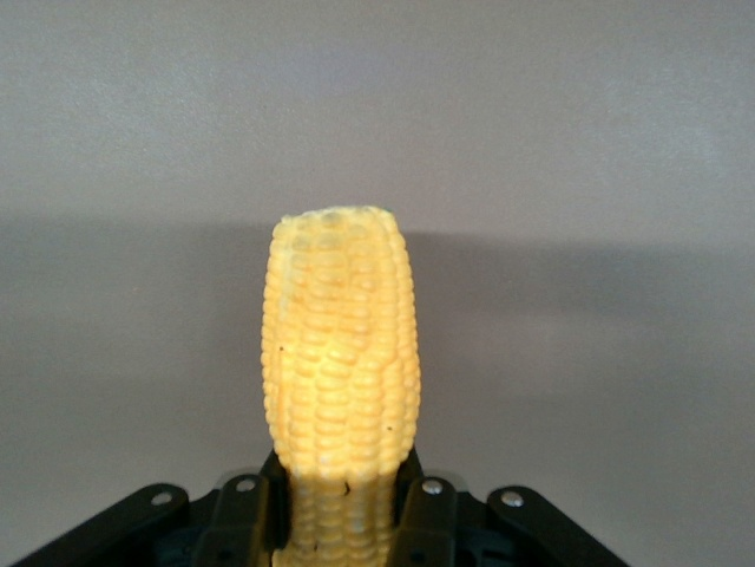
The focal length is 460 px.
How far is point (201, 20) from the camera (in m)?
0.173
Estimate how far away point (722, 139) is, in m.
0.182
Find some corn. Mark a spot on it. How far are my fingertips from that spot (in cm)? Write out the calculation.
Where the fingertips would meet: at (350, 451), depth ~ 16.4 cm
Corn: at (339, 325), depth ~ 12.0 cm
Forward = object depth - fingertip depth = 12.0 - 16.4 = -4.4 cm
Right of the fingertips ~ 0.0 cm
Down from the fingertips ~ -4.9 cm
Distance = sqrt(forward**2 + right**2 + down**2) = sqrt((-4.4)**2 + 0.0**2 + (-4.9)**2) = 6.6 cm
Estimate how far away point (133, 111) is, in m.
0.181
